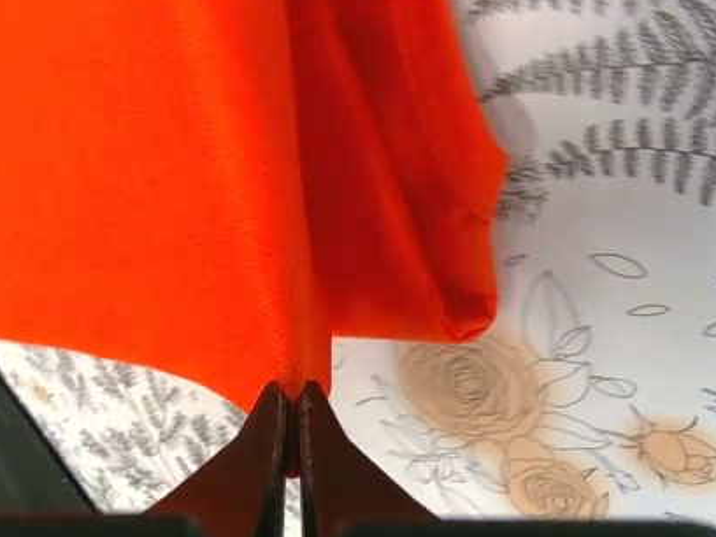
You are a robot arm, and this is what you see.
(1) Is point (211,397) nearer to the point the photo was taken from than point (167,62)? Return a boolean.
Solution: False
(2) checking depth order, point (392,439) or point (706,272) nearer the camera? Answer in a sentence.
Solution: That's point (706,272).
(3) Checking: how far is point (351,93) from my camera right now? Tell me briefly.
Solution: Close to 17 cm.
(4) How far does point (392,439) sit from point (508,4)? Tell me briefly.
Solution: About 14 cm apart.
(5) Find out if point (594,199) is farther than 8 cm from the camera
Return a boolean.
Solution: True
(6) Find the real distance, not the image one, between point (211,397) and point (351,93). Tell me briefly.
Solution: Approximately 14 cm.
